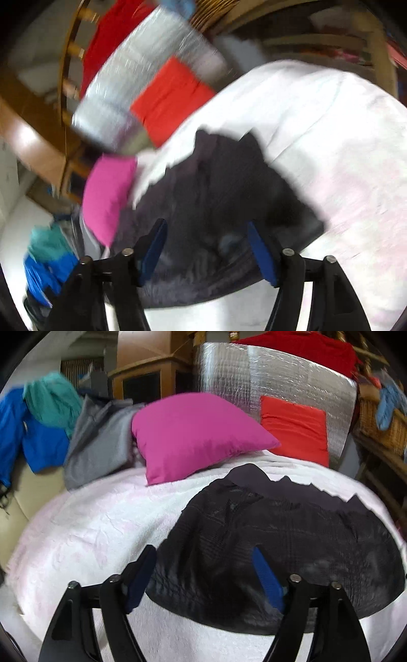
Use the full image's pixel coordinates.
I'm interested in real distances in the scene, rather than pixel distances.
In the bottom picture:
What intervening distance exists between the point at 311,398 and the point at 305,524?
87.5cm

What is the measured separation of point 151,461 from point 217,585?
33.9 centimetres

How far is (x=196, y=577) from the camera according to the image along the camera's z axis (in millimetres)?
153

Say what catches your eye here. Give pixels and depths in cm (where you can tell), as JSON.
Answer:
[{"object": "blue garment", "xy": [38, 440]}, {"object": "red cushion", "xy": [295, 428], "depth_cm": 61.0}, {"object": "magenta pillow", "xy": [196, 435], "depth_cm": 36.4}, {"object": "silver foil panel", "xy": [255, 384], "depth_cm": 65.0}, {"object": "teal garment", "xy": [53, 402]}, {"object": "wicker basket", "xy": [393, 436]}]

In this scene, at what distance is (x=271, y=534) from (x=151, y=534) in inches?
7.54

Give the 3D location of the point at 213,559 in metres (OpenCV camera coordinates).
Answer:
(0.012, 0.062, 0.172)

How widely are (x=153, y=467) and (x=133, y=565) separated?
0.332 meters

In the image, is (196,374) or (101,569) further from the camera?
(196,374)

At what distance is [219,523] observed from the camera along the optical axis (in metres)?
0.214

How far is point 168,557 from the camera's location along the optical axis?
0.547ft

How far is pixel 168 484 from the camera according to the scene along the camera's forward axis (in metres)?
0.360

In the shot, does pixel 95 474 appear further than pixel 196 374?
No

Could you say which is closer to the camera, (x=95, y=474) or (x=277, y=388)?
(x=95, y=474)

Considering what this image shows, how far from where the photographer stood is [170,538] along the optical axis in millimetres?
188

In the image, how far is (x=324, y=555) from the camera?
14.8 centimetres

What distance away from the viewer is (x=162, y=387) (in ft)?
2.035

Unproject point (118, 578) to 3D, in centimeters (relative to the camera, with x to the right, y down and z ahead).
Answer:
(-4.6, 3.9, 6.8)

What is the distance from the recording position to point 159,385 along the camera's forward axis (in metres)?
0.619
